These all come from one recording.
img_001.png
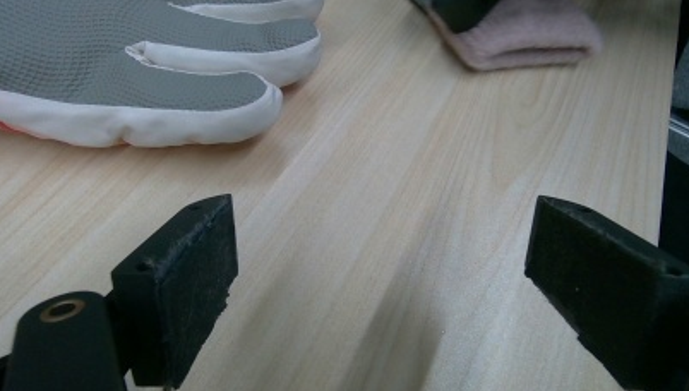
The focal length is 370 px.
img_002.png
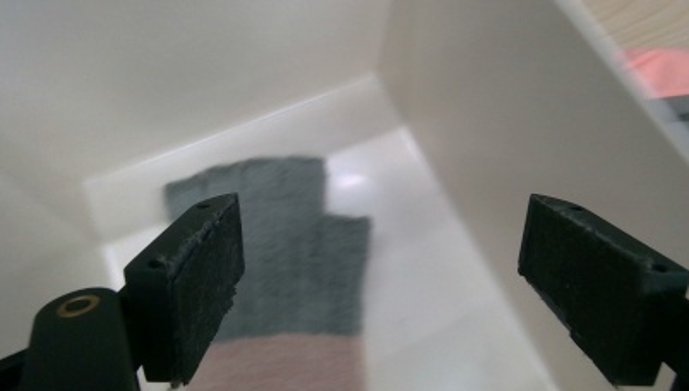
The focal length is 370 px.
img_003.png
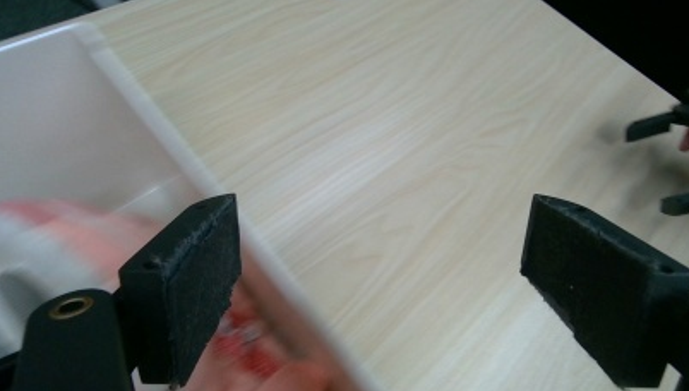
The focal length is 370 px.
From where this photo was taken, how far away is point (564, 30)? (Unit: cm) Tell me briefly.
Looks like 49.4 cm.

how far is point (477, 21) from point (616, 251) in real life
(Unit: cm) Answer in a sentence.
It comes to 47.8 cm.

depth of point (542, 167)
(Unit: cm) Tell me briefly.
Estimated at 37.8 cm.

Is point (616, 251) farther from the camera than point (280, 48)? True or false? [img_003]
False

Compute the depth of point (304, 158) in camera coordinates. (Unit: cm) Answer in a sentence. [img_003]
It's roughly 33.4 cm from the lens.

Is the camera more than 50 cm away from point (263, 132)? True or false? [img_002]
False

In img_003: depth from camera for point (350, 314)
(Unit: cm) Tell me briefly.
Estimated at 27.8 cm.

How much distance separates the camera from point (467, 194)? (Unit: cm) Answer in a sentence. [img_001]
I'd say 15.2 cm.

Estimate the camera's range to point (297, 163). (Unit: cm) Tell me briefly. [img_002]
Around 25.1 cm.

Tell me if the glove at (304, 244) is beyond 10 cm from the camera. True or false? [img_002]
True

